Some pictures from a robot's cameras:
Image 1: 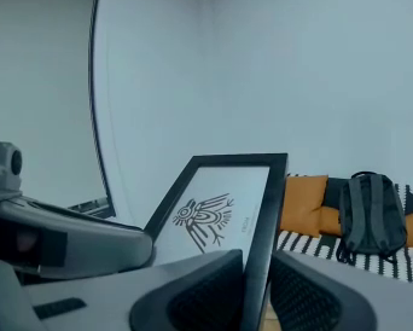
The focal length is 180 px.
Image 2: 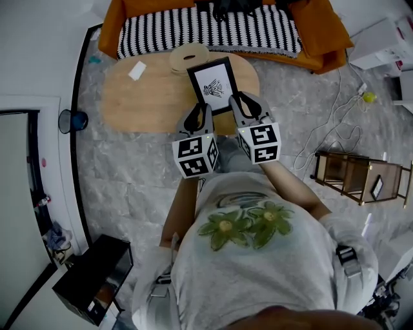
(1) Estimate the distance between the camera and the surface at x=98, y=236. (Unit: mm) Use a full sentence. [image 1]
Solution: The distance between the lens and the surface at x=98, y=236 is 91 mm.
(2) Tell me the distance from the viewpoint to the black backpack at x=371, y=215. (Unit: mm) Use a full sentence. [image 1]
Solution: Relative to the camera, the black backpack at x=371, y=215 sits at a depth of 641 mm.
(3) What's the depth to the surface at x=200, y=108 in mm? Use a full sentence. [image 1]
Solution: The distance between the lens and the surface at x=200, y=108 is 1824 mm.
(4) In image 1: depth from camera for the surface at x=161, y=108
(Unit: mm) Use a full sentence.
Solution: The z-distance from the camera to the surface at x=161, y=108 is 1628 mm.
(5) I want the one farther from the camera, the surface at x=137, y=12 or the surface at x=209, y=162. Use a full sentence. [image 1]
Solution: Measured from the camera, the farther of the surface at x=137, y=12 and the surface at x=209, y=162 is the surface at x=137, y=12.
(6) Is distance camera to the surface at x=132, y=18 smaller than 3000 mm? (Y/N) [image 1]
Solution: Y.
